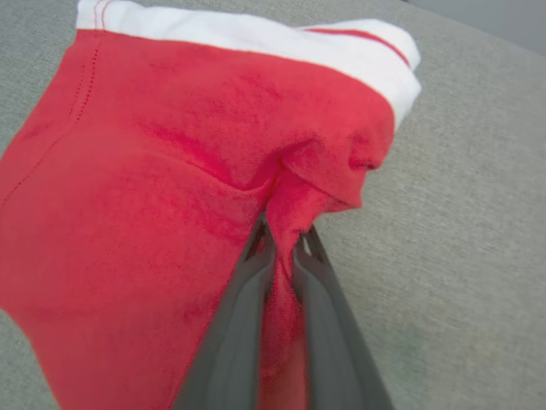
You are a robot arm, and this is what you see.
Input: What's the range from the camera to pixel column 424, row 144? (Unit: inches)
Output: 6.4 inches
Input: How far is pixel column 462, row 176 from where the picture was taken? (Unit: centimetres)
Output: 15.7 centimetres
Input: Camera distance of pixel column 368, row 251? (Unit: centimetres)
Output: 14.6 centimetres
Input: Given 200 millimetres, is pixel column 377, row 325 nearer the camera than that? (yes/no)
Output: yes
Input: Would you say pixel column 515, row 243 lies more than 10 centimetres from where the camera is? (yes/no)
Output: yes
